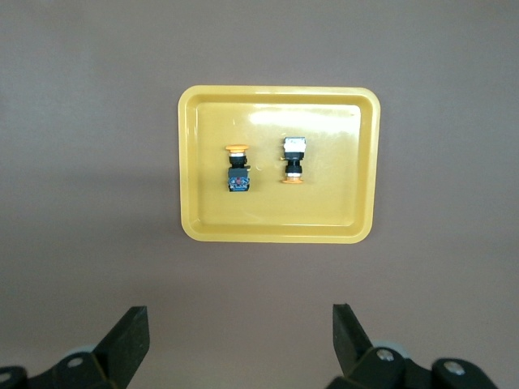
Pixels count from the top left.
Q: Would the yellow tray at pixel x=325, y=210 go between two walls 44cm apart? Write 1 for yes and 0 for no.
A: 1
